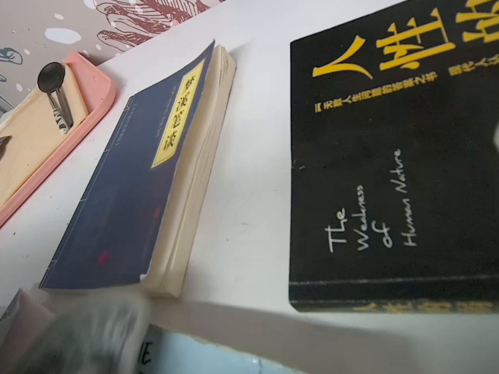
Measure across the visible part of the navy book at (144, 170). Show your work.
Physical size ≈ 19.9 cm
Edge pixels: (88, 289), (201, 52)
Size in pixels = √((201 − 88)² + (289 − 52)²) = 263 px
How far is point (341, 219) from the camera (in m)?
0.127
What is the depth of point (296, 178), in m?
0.147
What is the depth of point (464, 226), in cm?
10.4
